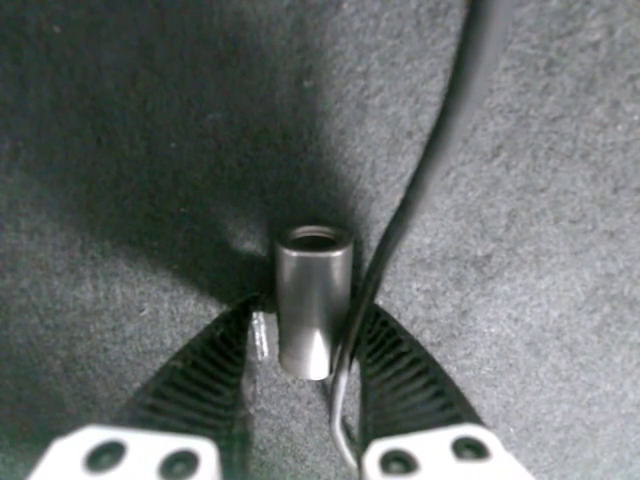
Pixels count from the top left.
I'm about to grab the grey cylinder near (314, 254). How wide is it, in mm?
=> 18
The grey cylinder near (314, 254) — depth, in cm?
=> 10.2
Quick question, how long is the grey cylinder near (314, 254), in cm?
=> 4.0
